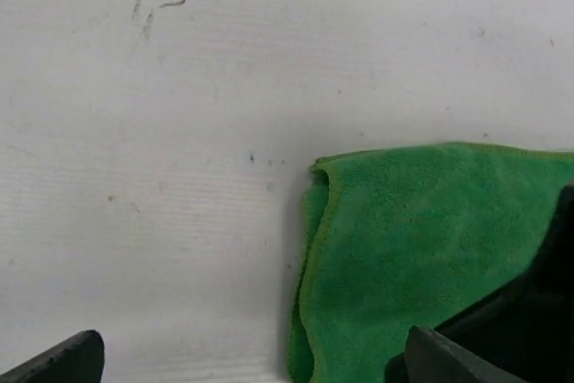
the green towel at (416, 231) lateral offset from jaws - right 3.5 in
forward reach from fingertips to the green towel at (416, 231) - 5.3 in
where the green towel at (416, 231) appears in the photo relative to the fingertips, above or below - above
